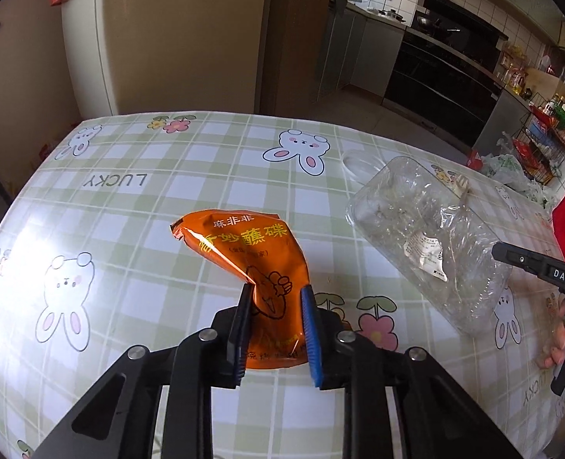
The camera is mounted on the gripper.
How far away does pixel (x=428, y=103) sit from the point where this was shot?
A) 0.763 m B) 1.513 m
B)
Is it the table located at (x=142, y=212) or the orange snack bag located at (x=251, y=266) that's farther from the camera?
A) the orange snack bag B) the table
B)
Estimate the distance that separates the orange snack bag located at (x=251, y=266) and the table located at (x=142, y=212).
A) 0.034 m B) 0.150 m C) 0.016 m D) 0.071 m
B)
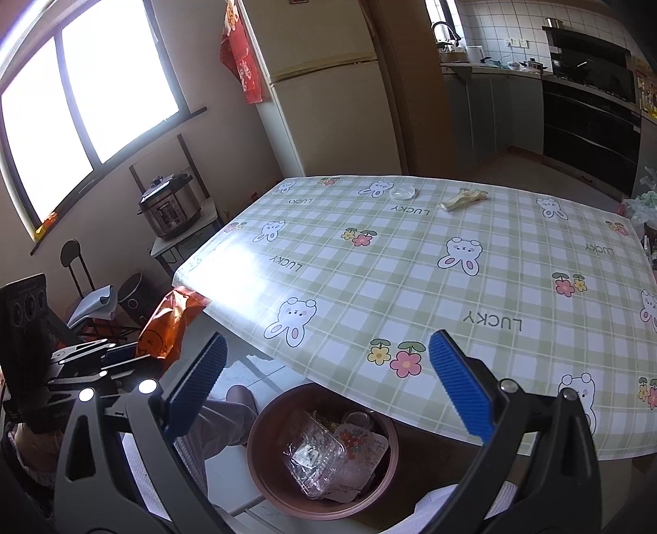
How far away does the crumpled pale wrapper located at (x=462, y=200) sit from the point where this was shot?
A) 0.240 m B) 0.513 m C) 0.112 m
B)
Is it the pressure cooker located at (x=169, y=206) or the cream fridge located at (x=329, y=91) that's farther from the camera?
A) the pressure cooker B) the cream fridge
A)
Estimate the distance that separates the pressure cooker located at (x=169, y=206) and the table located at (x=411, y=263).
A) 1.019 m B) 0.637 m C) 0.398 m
A)
